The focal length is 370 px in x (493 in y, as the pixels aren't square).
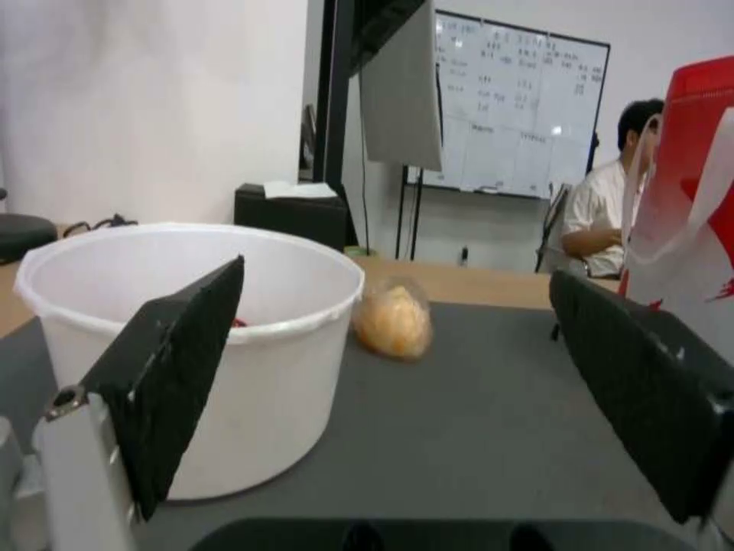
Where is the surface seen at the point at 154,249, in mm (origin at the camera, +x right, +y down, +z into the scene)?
(-195, -18, 338)

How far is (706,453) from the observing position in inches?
2.80

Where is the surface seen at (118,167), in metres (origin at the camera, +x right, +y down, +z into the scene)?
(-0.473, -0.155, 0.699)

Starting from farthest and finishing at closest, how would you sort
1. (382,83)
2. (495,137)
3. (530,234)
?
(530,234), (495,137), (382,83)

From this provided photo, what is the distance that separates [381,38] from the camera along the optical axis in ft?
3.403

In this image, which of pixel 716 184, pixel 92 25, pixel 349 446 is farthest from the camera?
pixel 92 25

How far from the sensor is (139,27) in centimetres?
66.7

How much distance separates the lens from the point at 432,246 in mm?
3141

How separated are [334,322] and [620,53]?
3610 millimetres

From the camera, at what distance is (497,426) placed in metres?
0.336

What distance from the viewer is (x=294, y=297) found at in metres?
0.368

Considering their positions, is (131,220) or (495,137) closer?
(131,220)

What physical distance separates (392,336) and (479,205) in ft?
9.597

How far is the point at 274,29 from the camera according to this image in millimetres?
714

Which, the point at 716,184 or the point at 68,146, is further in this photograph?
the point at 68,146

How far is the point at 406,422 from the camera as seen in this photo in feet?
1.056

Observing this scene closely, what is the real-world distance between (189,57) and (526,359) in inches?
27.50

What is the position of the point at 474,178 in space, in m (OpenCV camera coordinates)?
(0.837, -0.569, 2.868)

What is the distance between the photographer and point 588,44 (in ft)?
9.108

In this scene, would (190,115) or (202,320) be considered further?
(190,115)

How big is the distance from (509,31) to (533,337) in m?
2.676

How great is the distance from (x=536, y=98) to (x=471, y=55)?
23.18 inches

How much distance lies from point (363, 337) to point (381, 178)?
8.562 feet
